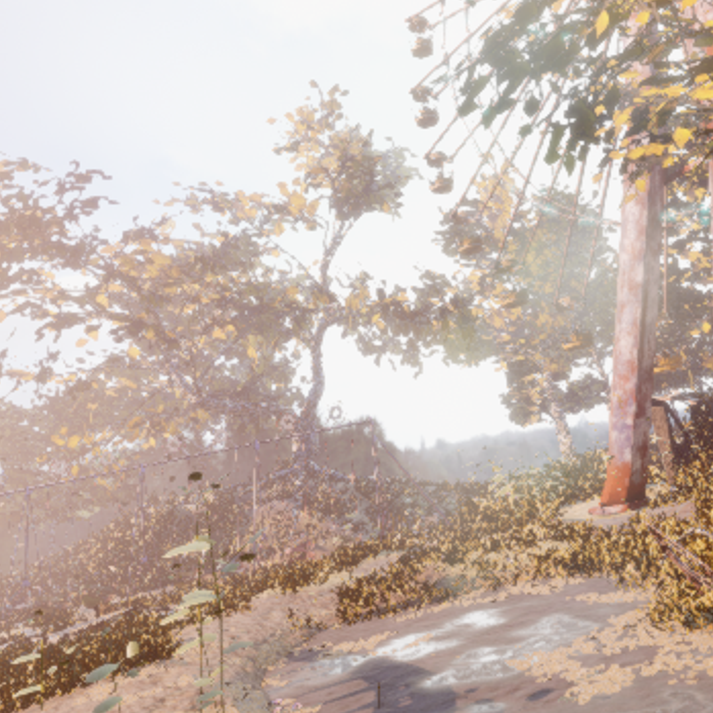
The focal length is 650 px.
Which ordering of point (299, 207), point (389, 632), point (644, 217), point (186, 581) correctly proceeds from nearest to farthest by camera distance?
point (389, 632)
point (644, 217)
point (186, 581)
point (299, 207)

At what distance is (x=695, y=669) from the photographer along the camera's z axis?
26.7 ft

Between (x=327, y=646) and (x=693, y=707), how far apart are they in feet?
29.8

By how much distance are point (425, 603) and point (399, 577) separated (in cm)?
102

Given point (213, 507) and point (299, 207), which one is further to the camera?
point (299, 207)

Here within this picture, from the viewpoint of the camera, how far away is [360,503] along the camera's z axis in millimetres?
45152

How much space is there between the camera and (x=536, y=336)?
5911cm

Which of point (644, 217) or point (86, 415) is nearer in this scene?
point (644, 217)

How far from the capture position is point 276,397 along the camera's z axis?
57.1 metres

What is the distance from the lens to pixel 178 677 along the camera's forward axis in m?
12.7

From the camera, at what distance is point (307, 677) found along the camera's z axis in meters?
12.7

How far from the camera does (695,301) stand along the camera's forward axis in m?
33.4

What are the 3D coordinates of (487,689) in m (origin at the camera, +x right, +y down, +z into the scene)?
(1.88, 4.42, 9.48)

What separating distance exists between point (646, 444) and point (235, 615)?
16317mm

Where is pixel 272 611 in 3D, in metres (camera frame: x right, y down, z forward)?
(-1.88, 6.27, 18.44)

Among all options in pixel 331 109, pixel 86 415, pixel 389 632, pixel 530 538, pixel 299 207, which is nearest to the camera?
pixel 389 632

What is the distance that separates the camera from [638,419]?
2514cm

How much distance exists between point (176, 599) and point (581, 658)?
71.1 ft

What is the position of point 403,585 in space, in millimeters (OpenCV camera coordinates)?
(1405, 5716, 17959)

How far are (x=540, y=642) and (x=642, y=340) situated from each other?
1691 centimetres

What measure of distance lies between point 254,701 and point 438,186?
120 ft

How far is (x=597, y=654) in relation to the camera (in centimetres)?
974

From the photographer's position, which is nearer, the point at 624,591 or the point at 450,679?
the point at 450,679
